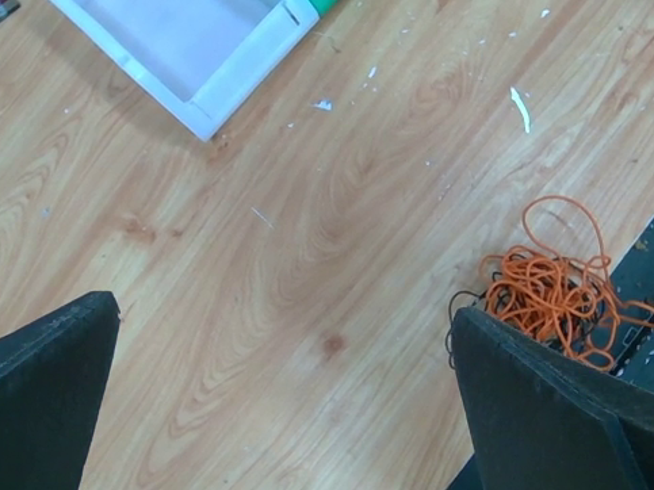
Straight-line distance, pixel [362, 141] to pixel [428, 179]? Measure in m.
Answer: 0.054
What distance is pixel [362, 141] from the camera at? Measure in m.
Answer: 0.422
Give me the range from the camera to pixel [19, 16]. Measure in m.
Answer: 0.466
